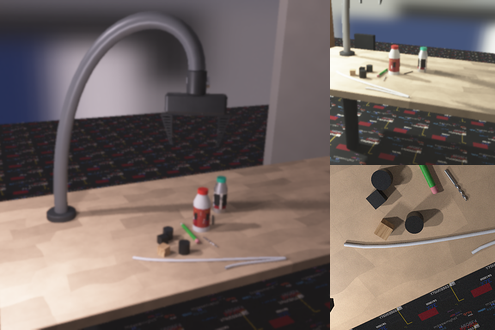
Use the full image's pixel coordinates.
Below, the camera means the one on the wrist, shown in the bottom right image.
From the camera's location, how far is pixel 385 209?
0.425 metres

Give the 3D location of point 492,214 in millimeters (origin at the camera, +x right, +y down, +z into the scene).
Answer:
(141, -58, 418)

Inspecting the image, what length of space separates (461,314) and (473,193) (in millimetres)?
1024

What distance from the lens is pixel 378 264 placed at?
18.36 inches

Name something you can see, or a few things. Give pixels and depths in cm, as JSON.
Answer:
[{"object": "cylinder", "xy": [414, 222], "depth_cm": 39.9}, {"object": "block", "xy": [377, 198], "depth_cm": 39.5}, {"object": "cap", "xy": [382, 179], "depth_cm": 37.6}]

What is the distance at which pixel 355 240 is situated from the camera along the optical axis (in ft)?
1.476

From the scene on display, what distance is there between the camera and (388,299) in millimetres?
496

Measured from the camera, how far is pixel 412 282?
47.8cm

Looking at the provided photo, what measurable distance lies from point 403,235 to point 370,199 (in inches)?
3.42

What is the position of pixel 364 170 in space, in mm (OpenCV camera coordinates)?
(-77, -124, 402)

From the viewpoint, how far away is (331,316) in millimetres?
518

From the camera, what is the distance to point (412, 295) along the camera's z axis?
19.30 inches

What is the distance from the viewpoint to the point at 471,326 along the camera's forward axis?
52.62 inches
